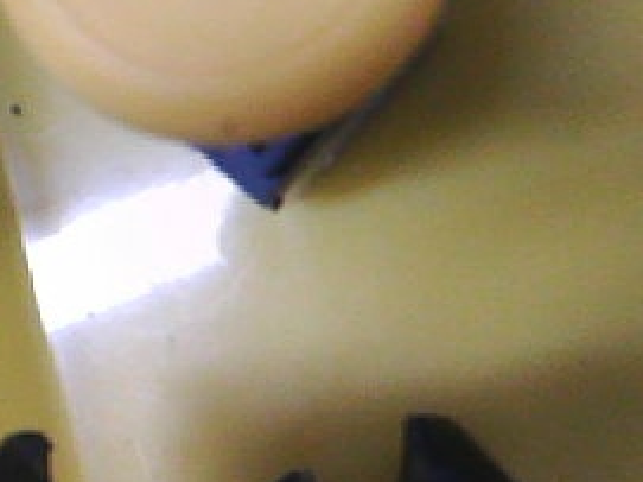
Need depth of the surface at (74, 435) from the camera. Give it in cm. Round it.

approx. 17 cm

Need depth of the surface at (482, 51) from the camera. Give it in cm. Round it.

approx. 17 cm

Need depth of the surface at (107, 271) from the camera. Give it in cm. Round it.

approx. 17 cm

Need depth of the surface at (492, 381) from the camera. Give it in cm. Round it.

approx. 17 cm

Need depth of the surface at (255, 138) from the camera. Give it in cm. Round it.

approx. 9 cm

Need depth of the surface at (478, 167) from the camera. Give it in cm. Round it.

approx. 17 cm

